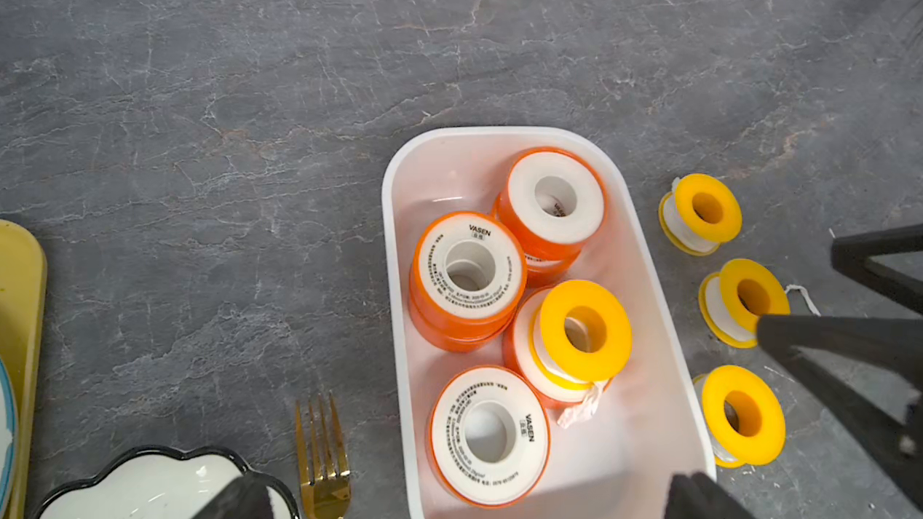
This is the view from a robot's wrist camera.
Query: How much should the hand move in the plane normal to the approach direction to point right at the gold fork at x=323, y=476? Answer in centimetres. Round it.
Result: Left 8 cm, down 16 cm.
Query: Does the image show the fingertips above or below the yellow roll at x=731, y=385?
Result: Below.
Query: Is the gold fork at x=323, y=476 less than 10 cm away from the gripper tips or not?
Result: Nope.
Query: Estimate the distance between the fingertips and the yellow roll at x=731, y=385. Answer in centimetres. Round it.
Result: Roughly 30 cm.
